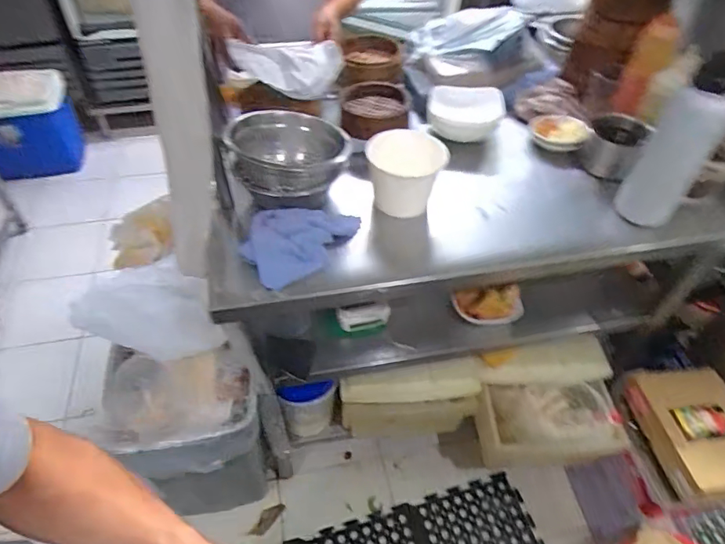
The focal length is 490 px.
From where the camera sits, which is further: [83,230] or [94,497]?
[83,230]

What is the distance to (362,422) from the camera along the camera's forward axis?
48.50 inches

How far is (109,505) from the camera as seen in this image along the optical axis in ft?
1.240

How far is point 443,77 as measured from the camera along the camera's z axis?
43.98 inches

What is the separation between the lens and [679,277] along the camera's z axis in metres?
1.041

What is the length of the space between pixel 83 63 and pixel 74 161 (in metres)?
0.384

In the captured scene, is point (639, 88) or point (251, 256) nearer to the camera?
point (251, 256)

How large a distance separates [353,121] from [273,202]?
24.4cm

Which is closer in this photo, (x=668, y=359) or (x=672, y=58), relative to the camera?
(x=672, y=58)

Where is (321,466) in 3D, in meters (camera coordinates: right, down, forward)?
(-0.116, 0.554, 1.399)

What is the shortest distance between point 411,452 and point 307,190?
938 millimetres

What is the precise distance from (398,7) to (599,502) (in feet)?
6.666

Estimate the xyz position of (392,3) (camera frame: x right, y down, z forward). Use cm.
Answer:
(12.9, -116.2, 212.3)

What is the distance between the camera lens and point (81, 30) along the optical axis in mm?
1874

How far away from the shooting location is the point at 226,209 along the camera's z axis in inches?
35.01

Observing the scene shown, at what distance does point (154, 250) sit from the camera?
126.5cm

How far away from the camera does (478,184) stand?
3.154 ft

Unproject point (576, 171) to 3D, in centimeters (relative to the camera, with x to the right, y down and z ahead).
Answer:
(44.4, -20.9, 101.6)

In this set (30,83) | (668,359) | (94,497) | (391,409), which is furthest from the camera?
(30,83)

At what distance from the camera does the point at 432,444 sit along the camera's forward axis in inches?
56.81

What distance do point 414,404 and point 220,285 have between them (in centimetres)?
59.4

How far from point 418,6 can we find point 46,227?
1822 millimetres

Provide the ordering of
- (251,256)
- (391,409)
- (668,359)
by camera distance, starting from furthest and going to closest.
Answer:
(668,359), (391,409), (251,256)
